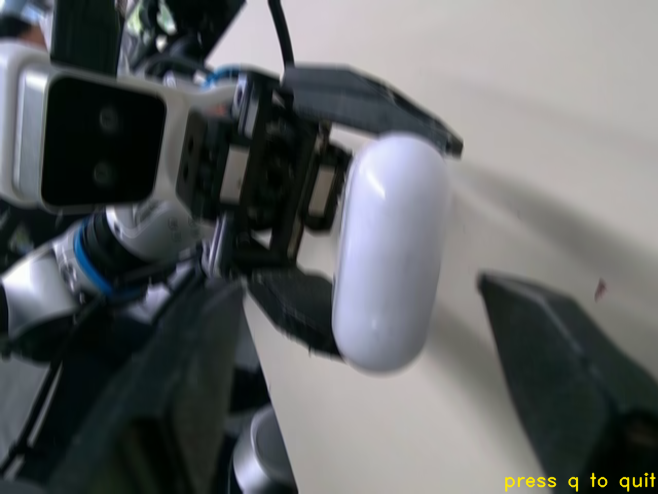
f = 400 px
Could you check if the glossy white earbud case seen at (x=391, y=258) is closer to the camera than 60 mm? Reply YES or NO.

NO.

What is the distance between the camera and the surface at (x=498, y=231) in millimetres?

Estimated at 181 mm.

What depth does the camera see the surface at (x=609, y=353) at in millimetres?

The camera is 64 mm from the surface at (x=609, y=353).

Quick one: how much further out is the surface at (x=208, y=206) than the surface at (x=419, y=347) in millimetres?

Close to 57 mm.

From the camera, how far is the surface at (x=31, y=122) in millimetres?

Approximately 118 mm.

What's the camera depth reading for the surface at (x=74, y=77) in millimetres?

About 118 mm from the camera.

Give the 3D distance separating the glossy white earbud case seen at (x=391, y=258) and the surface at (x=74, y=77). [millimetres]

Roughly 112 mm in a straight line.

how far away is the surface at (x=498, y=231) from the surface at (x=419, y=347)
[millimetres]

Close to 115 mm.

